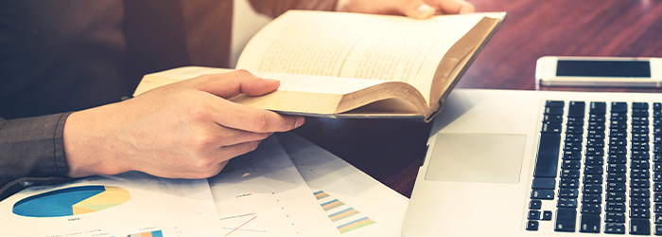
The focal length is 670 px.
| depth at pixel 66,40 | 0.712 m |
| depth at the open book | 0.622 m |
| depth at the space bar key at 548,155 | 0.519 m |
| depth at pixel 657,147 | 0.501 m |
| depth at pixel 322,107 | 0.485 m |
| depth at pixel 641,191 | 0.457 m |
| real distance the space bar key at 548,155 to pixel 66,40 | 0.502 m |
